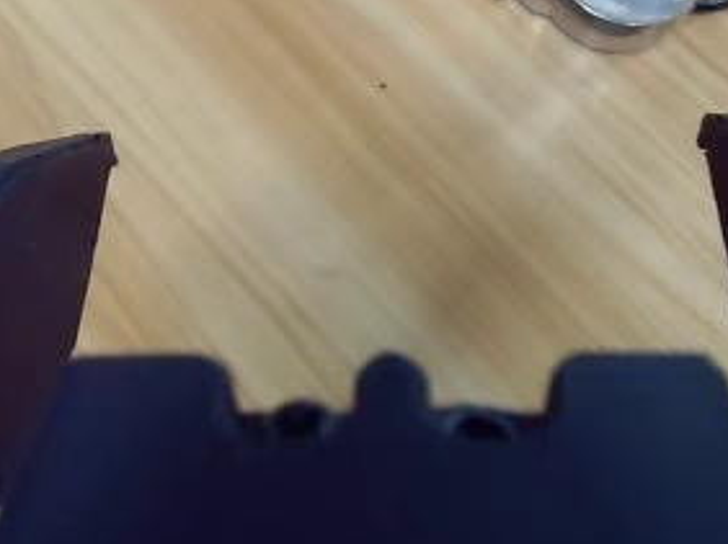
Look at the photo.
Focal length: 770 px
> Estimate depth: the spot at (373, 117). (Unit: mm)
It's 340 mm away.
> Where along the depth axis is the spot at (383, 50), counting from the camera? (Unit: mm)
About 350 mm.
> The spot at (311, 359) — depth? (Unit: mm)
Depth: 313 mm.
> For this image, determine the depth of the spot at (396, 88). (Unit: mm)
The depth is 344 mm.
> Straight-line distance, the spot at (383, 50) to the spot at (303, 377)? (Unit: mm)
It's about 153 mm.
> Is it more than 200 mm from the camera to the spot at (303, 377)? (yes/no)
yes
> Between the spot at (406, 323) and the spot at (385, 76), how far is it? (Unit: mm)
They're about 115 mm apart.
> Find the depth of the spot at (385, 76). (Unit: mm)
The spot at (385, 76) sits about 346 mm away.
